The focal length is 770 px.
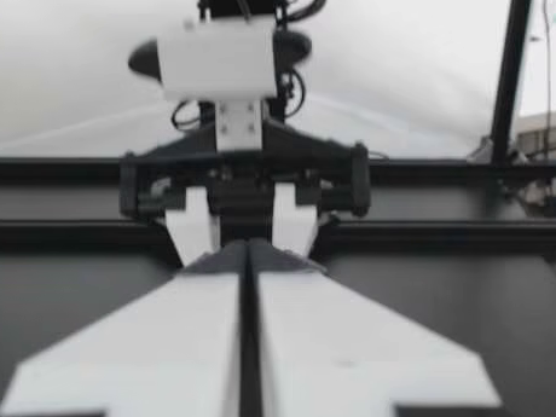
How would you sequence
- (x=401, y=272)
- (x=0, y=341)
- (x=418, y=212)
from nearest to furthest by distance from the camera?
(x=0, y=341)
(x=401, y=272)
(x=418, y=212)

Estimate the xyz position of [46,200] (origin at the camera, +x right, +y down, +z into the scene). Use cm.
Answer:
(-26.1, -1.0, 86.5)

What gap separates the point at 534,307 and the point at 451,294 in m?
0.072

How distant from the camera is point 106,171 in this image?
2.986 feet

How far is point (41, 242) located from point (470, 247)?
429 millimetres

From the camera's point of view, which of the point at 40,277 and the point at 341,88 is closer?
the point at 40,277

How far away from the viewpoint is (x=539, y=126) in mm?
1062

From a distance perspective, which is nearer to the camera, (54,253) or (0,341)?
(0,341)

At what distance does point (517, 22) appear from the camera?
0.874m

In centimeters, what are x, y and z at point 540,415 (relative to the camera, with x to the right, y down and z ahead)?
(19.1, 15.1, 56.3)

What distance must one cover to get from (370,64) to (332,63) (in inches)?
1.79

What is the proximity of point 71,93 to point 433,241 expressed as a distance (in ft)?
1.582

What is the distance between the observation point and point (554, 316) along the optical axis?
671 mm

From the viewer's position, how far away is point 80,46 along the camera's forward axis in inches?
36.69

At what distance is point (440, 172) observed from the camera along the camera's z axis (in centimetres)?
91.5

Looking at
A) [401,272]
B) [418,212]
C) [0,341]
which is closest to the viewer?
[0,341]

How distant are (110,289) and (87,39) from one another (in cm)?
37.1

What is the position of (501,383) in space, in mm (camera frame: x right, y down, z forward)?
(171, 135, 594)

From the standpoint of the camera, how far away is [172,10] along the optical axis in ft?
3.029

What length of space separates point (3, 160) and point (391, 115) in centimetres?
47.7

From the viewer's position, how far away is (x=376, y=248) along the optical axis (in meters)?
0.768

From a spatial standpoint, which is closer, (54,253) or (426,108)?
(54,253)

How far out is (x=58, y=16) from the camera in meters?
0.912
